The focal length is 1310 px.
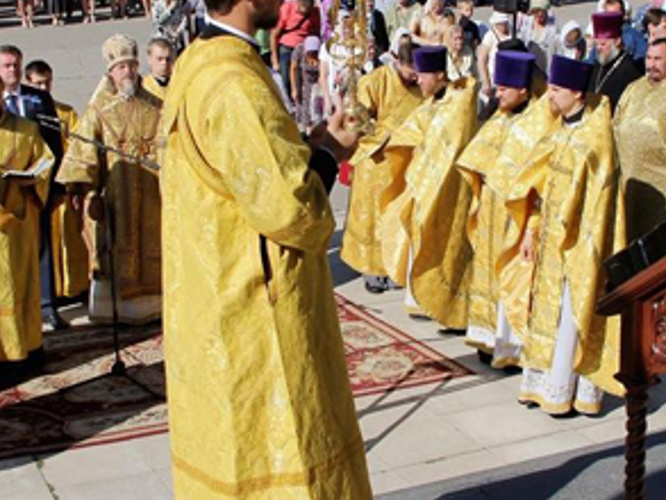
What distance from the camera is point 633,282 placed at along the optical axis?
4.18 m

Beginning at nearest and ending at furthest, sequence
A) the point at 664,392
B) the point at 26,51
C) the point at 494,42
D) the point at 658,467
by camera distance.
1. the point at 658,467
2. the point at 664,392
3. the point at 494,42
4. the point at 26,51

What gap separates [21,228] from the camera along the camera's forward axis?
7.50 metres

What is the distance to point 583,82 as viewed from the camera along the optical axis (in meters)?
6.81

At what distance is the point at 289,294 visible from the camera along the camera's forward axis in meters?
4.38

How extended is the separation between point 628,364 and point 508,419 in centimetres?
276

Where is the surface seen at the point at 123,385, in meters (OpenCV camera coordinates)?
(-1.21, 0.78, 7.60)

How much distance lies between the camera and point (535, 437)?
688 cm

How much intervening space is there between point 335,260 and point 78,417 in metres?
3.41

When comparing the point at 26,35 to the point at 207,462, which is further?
the point at 26,35

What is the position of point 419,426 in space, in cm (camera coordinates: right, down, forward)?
(45, 92, 700)

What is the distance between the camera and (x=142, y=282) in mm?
8663

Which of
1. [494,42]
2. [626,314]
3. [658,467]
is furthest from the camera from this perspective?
[494,42]

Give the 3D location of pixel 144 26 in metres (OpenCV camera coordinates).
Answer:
(-3.33, -3.95, 22.70)

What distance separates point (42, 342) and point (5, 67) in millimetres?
1760

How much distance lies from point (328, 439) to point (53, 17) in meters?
19.6

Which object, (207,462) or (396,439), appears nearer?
(207,462)

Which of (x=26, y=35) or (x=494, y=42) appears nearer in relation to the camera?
(x=494, y=42)

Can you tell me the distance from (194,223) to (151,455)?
2.53 meters

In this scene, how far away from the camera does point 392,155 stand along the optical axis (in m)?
8.71

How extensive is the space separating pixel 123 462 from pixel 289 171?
286 centimetres

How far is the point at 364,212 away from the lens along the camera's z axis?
9211mm

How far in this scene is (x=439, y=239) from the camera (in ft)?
27.2
